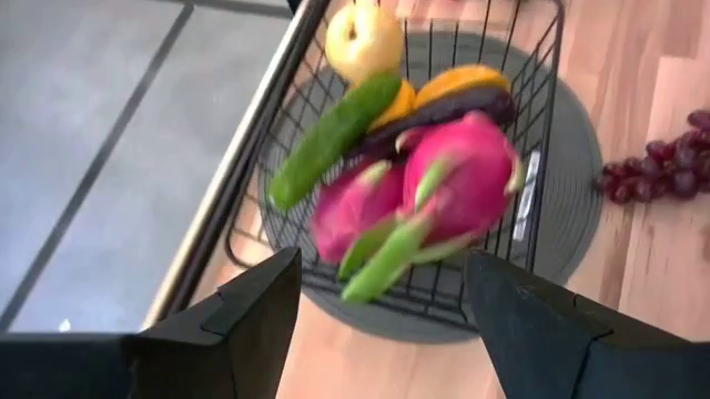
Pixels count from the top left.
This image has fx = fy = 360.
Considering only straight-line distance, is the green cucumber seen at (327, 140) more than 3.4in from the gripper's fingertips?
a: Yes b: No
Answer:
a
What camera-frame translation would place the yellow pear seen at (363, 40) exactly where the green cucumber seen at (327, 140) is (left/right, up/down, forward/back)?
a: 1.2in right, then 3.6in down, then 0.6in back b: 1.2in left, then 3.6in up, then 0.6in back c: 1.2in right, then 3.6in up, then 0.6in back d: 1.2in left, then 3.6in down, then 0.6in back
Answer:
d
